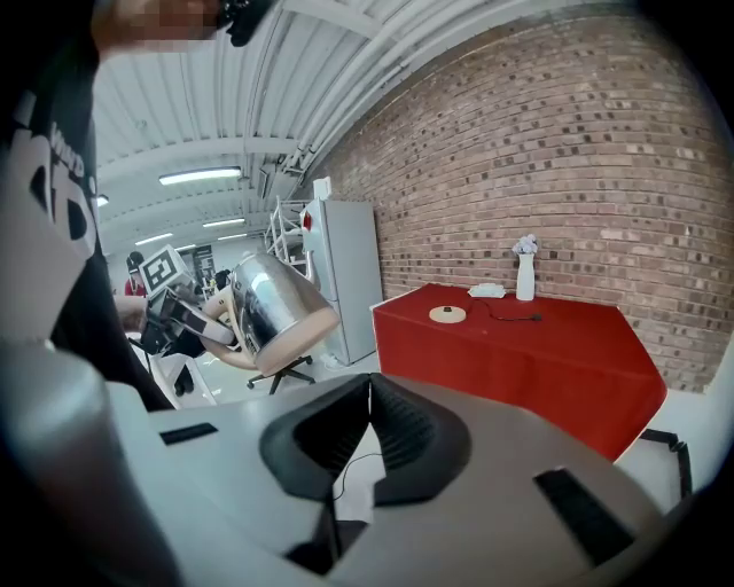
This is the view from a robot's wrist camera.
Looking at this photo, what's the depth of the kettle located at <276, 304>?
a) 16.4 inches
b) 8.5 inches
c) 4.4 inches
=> b)
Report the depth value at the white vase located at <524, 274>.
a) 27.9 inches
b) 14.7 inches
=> a)
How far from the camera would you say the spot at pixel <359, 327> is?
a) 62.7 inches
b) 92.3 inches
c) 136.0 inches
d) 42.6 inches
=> a)
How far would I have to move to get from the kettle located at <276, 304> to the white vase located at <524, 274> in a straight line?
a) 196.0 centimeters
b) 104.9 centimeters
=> b)
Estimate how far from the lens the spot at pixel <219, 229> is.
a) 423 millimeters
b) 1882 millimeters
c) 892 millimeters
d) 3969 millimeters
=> d)
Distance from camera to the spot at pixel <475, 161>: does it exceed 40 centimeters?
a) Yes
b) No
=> a)
